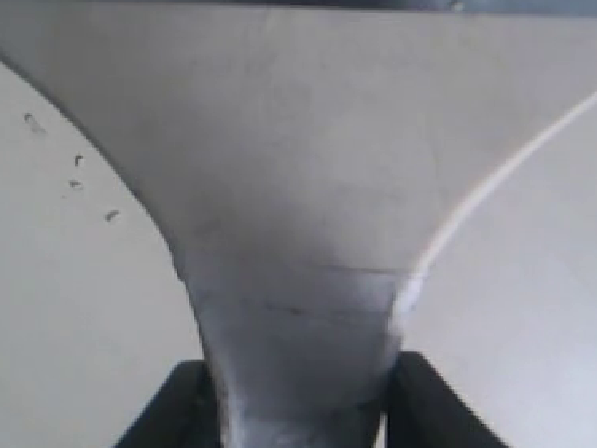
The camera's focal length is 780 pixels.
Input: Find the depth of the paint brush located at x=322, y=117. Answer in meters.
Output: 0.101 m.
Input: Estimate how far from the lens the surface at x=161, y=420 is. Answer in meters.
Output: 0.098 m.
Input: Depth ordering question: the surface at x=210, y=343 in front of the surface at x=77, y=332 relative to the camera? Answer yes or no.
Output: Yes.
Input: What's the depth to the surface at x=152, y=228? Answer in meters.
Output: 0.264 m.
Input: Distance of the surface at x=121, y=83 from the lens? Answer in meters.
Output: 0.101 m.
